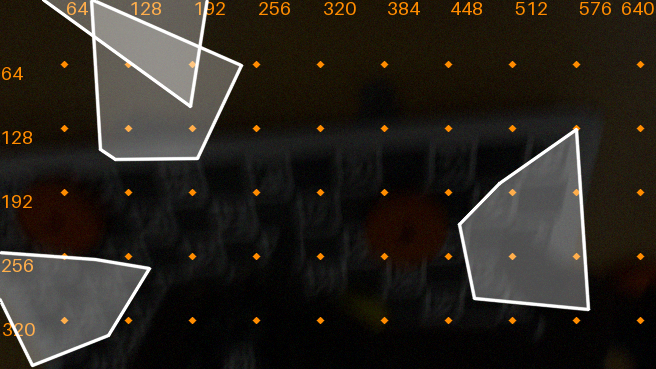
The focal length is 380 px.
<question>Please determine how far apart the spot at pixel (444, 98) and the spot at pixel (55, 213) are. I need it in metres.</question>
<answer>about 0.182 meters</answer>
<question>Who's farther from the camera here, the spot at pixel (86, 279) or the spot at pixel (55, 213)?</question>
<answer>the spot at pixel (86, 279)</answer>
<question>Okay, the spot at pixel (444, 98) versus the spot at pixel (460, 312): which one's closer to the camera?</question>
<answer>the spot at pixel (444, 98)</answer>
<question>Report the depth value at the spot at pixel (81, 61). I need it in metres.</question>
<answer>about 0.171 meters</answer>
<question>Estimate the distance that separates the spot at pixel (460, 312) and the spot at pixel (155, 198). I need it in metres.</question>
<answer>about 0.165 meters</answer>
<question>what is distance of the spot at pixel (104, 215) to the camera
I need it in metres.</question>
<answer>about 0.177 meters</answer>
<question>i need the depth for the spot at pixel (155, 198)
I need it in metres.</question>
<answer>about 0.175 meters</answer>
